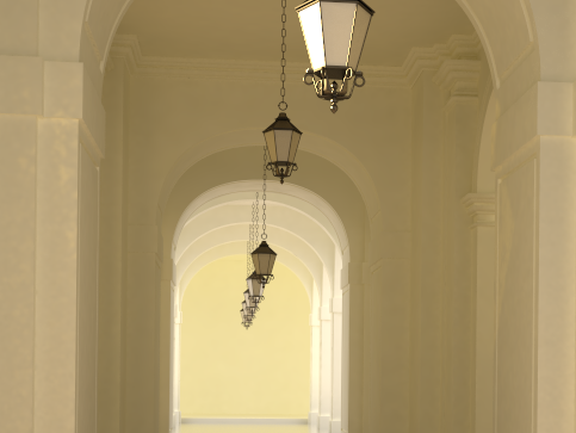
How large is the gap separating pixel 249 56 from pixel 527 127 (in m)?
8.65

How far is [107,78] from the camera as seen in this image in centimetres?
1596

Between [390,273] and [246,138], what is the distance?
132 inches

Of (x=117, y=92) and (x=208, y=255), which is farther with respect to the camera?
(x=208, y=255)

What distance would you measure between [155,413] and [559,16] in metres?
10.4

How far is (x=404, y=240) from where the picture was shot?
16829 millimetres

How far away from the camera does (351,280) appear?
21218 millimetres

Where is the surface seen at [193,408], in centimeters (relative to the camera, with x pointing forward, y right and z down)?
(4239, -388, 785)

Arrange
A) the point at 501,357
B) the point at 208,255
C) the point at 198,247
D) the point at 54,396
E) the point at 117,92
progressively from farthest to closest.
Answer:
the point at 208,255 > the point at 198,247 > the point at 117,92 > the point at 501,357 > the point at 54,396

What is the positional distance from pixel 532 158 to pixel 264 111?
875 cm

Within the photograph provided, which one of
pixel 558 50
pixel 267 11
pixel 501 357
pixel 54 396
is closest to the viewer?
pixel 54 396

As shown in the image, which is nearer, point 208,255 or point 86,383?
point 86,383

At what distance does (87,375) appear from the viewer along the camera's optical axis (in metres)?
8.61

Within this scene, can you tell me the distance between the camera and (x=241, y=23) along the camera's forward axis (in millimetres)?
15257

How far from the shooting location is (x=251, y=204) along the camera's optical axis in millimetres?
30355

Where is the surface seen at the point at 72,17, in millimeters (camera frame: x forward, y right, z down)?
(8331, -1629, -1481)

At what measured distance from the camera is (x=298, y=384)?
4278 cm

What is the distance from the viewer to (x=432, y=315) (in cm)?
1569

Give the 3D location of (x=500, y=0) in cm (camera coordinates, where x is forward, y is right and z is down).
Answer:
(916, 181, -181)

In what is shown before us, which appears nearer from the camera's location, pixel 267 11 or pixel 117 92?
pixel 267 11

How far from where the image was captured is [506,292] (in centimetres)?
919

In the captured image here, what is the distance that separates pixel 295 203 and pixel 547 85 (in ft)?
60.4

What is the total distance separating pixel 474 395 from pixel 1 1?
891 centimetres
